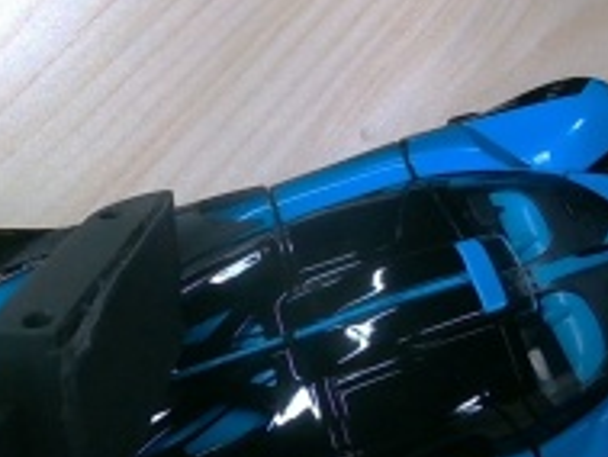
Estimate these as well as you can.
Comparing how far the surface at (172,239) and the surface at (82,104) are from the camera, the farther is the surface at (82,104).
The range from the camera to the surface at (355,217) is 0.098 m.
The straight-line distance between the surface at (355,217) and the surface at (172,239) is 0.025 m.
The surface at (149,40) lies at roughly 0.168 m from the camera.
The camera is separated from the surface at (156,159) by 0.154 m.
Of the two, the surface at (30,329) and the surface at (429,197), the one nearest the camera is the surface at (30,329).
